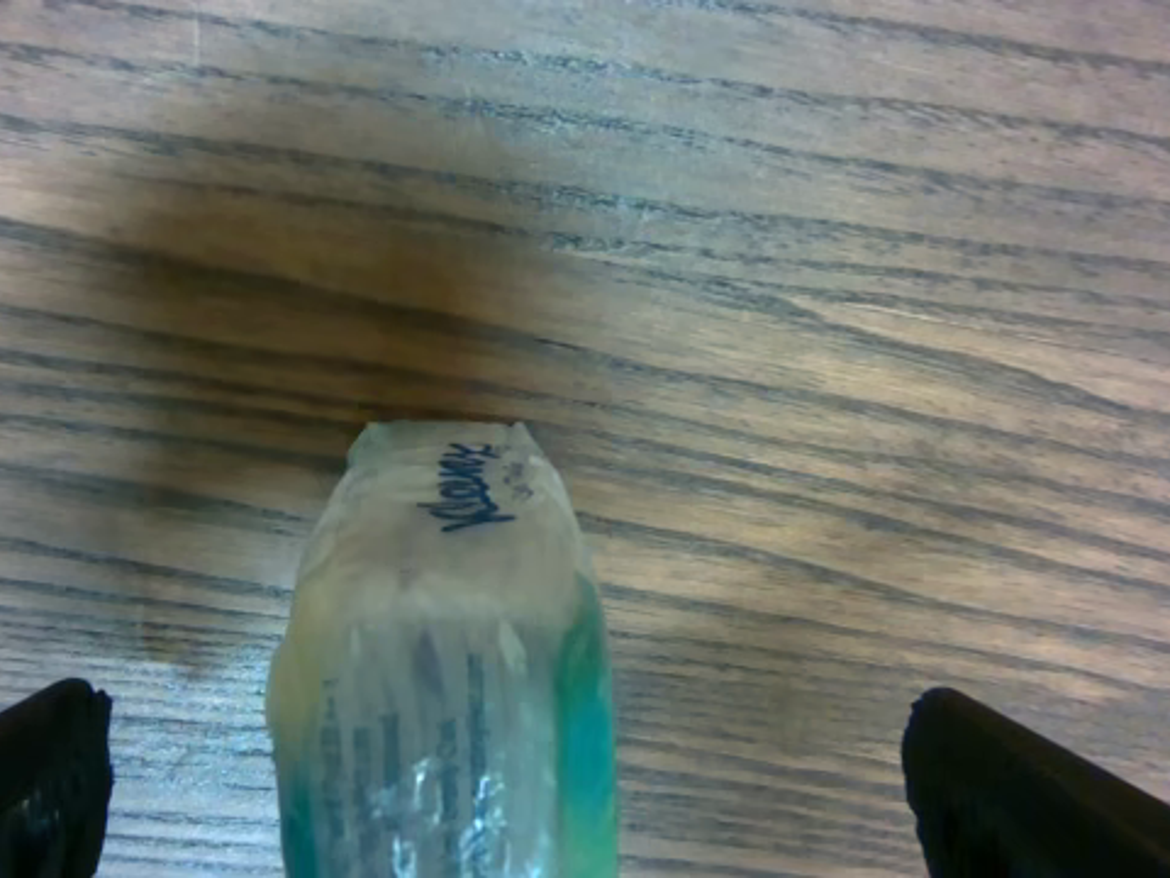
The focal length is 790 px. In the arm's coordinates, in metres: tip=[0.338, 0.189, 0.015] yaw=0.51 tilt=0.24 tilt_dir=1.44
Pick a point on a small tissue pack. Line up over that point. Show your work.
Small tissue pack: at (449, 659)
Spot straight below the gripper: (505, 639)
Error right in the picture: about -0.010 m
Error up in the picture: about 0.025 m, after correcting for the viewing angle (in raw pixels, the point is below the landing spot)
Picture right, in the arm's axes = (cos(yaw), sin(yaw)) = (cos(0.51), sin(0.51)) = (0.873, 0.488)
Picture up, in the arm's axes = (-sin(yaw), cos(yaw)) = (-0.488, 0.873)
Move = error right * picture right + error up * picture up = -0.010 * (0.873, 0.488) + 0.025 * (-0.488, 0.873) = (-0.021, 0.017) m
Target = tip + move = (0.338, 0.189) + (-0.021, 0.017) = (0.317, 0.206) m
Distance to move = sqrt((-0.021)^2 + 0.017^2) = 0.027 m
Lined up already (within 0.02 m)? 0.027 >= 0.02, so no
